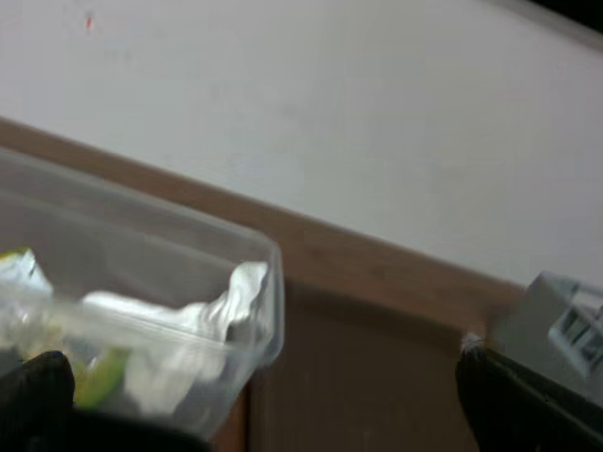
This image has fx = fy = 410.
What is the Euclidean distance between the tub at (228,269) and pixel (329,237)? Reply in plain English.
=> Estimated: 11.7 inches.
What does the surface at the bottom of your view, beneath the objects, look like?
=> It is a dark brown surface next to a pale, plain wall or panel.
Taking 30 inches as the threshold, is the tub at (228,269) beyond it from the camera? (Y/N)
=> N
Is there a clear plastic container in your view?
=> Yes, there is a clear plastic container on the left.
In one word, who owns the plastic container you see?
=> Unknown
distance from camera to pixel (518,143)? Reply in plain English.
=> Somewhere near 24.3 inches.
